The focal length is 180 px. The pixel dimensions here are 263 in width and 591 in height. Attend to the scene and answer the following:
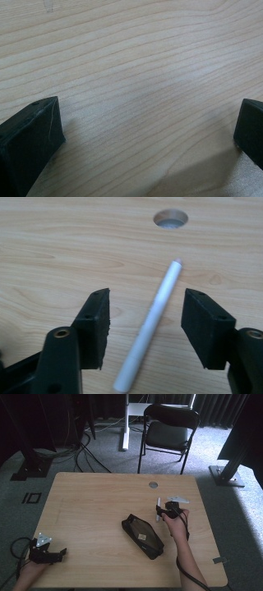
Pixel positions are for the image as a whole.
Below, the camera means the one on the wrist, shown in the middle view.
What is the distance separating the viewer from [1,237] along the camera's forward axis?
282mm

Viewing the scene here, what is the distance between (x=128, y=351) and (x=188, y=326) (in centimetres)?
7.3

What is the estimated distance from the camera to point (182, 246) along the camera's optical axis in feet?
0.740

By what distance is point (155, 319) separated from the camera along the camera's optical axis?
0.162 meters

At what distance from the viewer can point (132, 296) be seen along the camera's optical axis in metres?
0.190

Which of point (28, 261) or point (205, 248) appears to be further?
point (28, 261)

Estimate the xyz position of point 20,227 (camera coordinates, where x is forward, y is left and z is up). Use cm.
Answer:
(29.1, 18.5, 11.2)

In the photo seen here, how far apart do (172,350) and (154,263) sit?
0.105 metres

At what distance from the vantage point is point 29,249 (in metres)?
0.256

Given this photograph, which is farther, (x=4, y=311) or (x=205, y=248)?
(x=205, y=248)

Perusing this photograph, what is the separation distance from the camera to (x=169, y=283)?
7.15 inches

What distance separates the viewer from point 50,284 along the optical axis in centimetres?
21.2

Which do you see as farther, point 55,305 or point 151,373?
point 55,305

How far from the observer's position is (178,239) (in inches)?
9.17

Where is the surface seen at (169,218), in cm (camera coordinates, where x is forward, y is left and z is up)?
(27.7, -5.9, 11.9)

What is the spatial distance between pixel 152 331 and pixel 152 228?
0.157 m

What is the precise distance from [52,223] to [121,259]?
6.06 inches

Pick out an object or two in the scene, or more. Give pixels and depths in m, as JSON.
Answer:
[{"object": "white pen", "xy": [152, 320], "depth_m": 0.160}]
